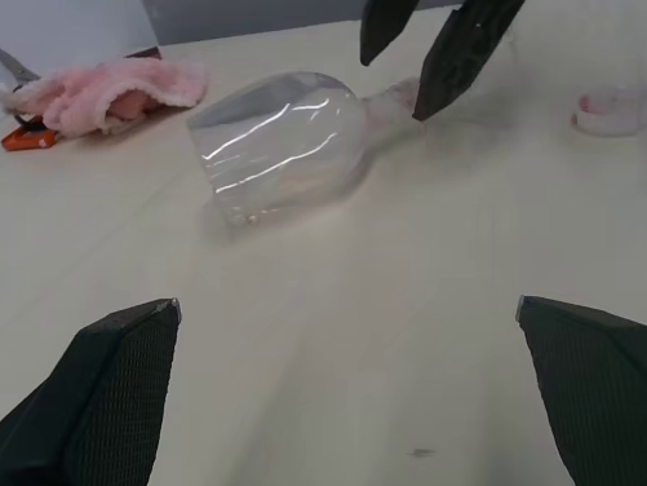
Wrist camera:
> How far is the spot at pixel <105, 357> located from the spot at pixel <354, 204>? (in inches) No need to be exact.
9 in
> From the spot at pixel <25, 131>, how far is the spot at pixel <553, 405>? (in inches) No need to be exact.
23 in
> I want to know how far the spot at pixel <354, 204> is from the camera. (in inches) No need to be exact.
11 in
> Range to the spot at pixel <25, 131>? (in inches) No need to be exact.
21 in
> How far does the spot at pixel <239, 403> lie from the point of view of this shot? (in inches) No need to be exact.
7 in
